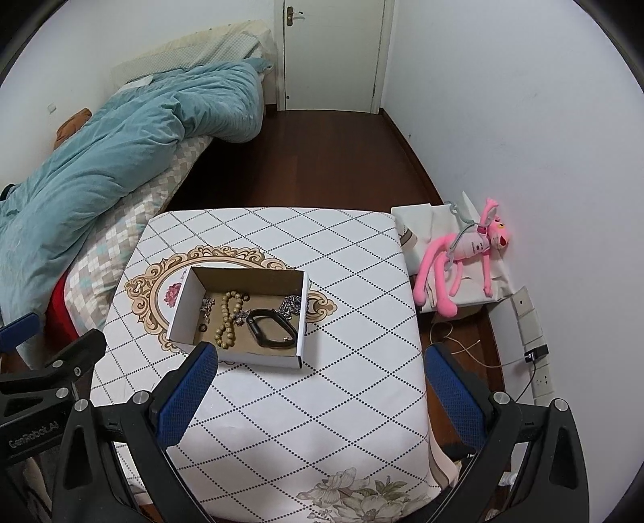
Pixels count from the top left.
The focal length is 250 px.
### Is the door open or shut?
The door is shut.

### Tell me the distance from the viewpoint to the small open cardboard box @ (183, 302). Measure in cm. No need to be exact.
32 cm

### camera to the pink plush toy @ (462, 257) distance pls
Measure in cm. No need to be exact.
75 cm

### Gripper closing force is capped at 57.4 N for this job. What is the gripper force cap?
57.4 N

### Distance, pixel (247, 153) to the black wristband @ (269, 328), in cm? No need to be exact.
145 cm

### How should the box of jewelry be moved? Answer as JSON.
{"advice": "grip the side walls gently and keep it level so nothing spills"}

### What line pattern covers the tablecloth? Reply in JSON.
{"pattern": "diamond lattice"}

